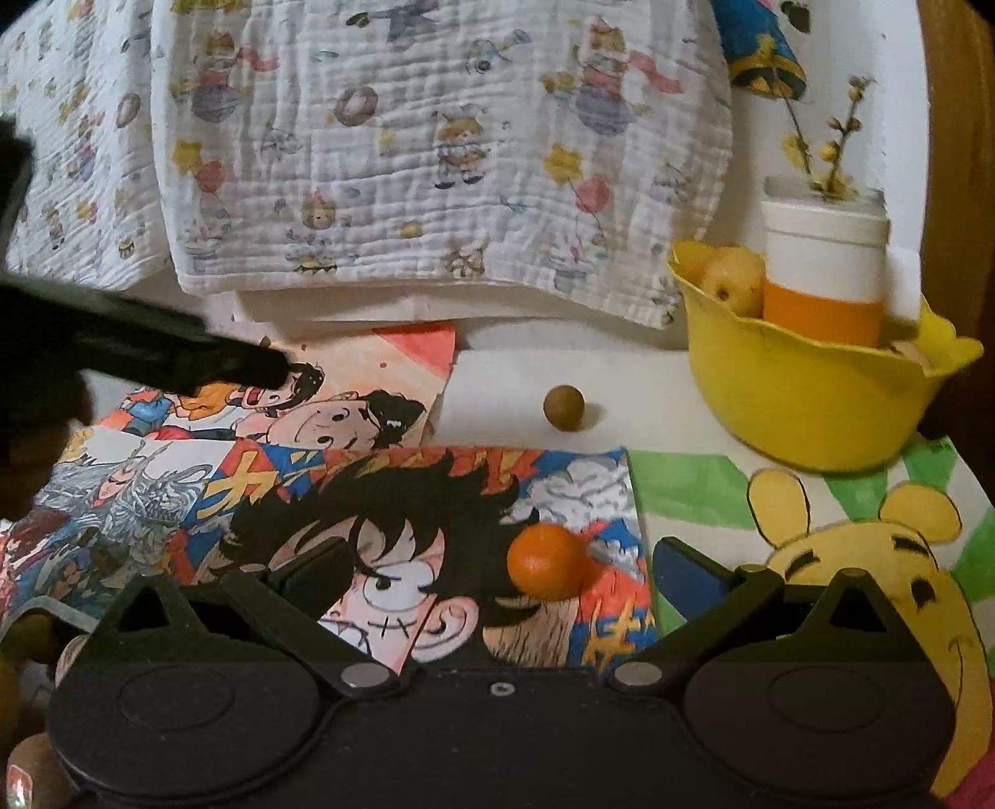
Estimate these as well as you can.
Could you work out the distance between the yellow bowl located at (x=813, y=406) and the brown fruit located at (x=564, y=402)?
0.153m.
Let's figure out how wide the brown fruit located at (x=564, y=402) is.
0.026m.
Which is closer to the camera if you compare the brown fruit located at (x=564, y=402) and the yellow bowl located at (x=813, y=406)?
The yellow bowl.
